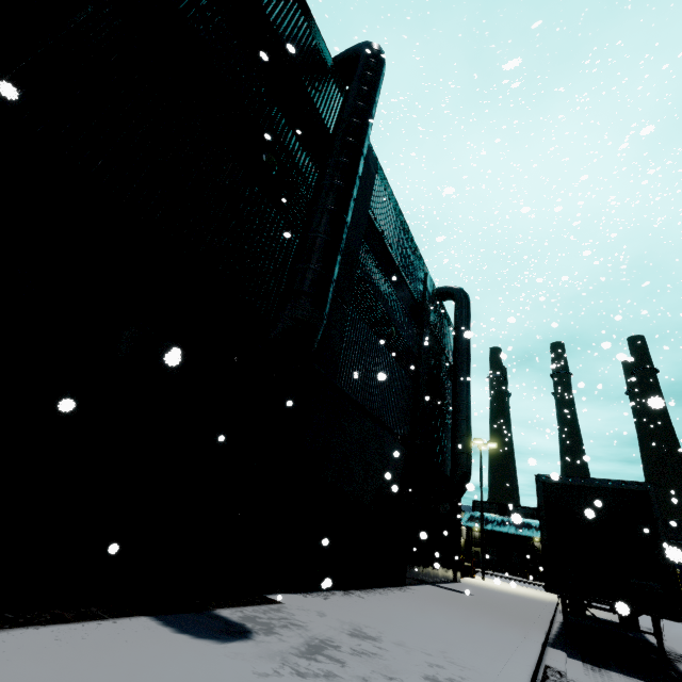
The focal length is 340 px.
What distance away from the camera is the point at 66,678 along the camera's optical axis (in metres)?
2.61

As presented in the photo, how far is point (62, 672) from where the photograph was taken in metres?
2.66

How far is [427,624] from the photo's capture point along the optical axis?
22.7 feet

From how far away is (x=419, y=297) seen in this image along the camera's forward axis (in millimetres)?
18203

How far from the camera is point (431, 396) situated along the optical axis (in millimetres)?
18234

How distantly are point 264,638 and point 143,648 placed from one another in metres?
1.51

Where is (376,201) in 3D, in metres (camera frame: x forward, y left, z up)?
(14.30, -1.50, 5.83)

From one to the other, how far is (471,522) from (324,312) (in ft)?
207

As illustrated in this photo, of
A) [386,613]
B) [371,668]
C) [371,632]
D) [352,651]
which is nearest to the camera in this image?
[371,668]

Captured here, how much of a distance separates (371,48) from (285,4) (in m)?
2.79

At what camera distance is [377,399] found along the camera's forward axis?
40.9 feet

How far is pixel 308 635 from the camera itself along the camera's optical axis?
4.72 meters

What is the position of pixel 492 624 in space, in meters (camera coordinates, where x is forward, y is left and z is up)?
(8.34, -3.72, -6.95)

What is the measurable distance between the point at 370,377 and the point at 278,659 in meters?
8.81

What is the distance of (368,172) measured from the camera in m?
13.3

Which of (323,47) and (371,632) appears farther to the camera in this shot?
(323,47)

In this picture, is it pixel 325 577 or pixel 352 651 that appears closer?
pixel 352 651

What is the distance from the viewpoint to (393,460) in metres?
13.1

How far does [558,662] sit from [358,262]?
11399 mm

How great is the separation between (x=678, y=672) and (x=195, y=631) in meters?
12.3

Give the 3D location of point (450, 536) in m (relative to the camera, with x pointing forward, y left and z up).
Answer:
(18.73, -6.00, -10.74)

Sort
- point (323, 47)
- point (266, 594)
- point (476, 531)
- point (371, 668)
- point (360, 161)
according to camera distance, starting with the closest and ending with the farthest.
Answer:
point (371, 668), point (266, 594), point (360, 161), point (323, 47), point (476, 531)

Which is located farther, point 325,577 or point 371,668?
point 325,577
